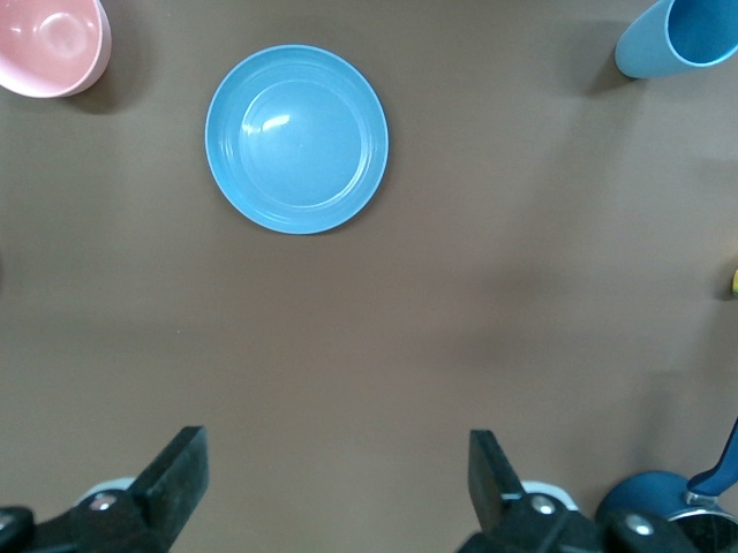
- Set the gripper width for the blue plate: how wide is it in mm? Return JSON.
- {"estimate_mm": 199}
